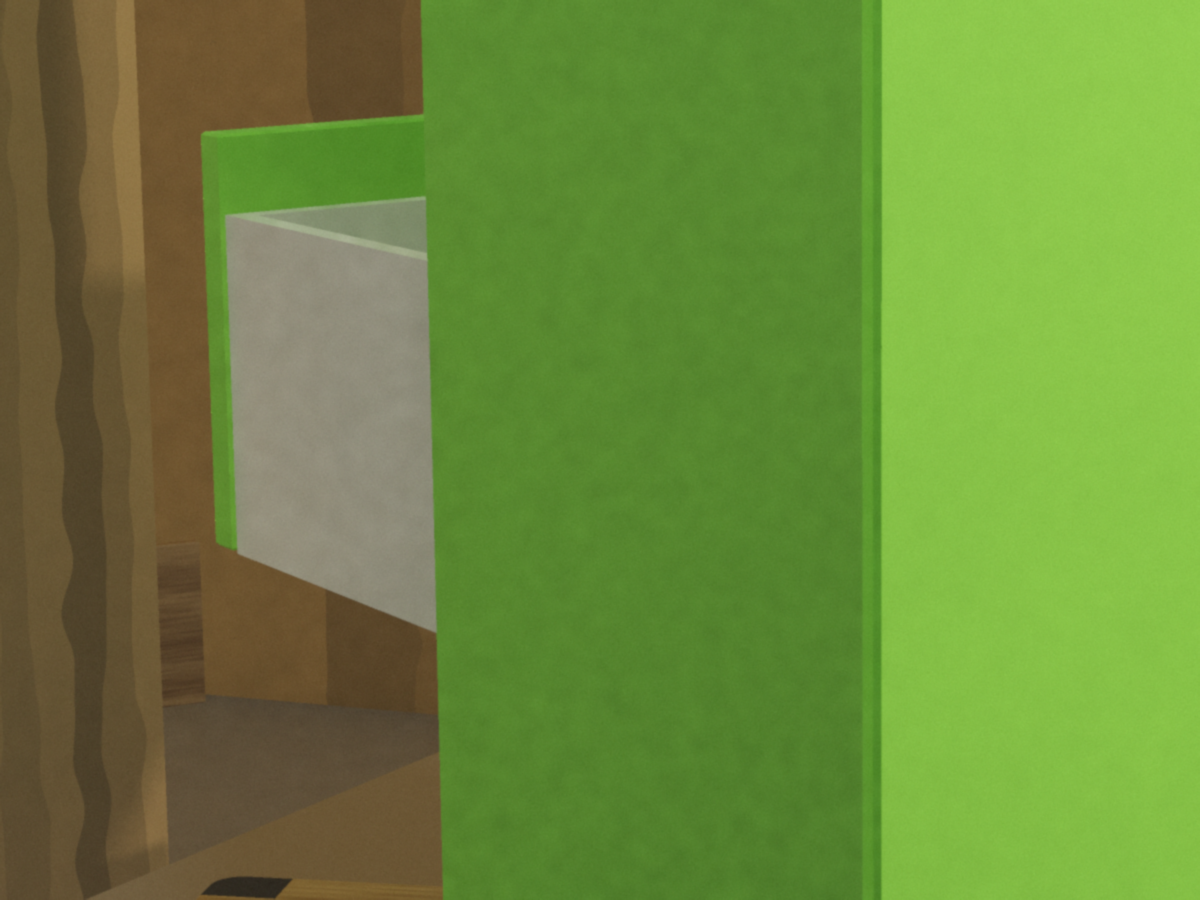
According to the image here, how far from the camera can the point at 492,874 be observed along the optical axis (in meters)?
1.058

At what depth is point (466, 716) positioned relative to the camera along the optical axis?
1060mm

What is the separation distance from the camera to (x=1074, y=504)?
0.911 m

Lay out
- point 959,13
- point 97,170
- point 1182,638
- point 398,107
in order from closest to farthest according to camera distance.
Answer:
point 959,13 < point 1182,638 < point 97,170 < point 398,107

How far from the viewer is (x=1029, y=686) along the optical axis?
0.912 metres

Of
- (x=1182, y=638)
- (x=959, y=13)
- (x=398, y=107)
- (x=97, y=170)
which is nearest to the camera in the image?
(x=959, y=13)

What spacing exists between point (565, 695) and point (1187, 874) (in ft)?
0.596

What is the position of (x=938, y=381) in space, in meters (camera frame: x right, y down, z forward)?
(0.084, -0.017, 0.880)

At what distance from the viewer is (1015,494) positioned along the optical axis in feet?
2.951

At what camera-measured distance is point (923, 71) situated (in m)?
0.863

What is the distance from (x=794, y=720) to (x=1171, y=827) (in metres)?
0.111

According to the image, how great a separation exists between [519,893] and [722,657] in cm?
14.2

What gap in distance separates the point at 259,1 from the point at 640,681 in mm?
3524

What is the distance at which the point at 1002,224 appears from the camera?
88.4 cm

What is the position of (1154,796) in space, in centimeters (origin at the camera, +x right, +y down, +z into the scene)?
(14.6, 9.1, 94.2)

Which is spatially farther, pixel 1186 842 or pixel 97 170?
pixel 97 170

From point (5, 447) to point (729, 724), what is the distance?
683 mm

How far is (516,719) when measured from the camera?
103.5 centimetres

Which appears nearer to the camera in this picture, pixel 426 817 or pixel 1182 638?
pixel 1182 638

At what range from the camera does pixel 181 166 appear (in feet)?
14.760

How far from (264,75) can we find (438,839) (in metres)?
3.098

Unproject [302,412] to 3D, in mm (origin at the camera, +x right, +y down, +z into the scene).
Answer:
(-96, -12, 1153)
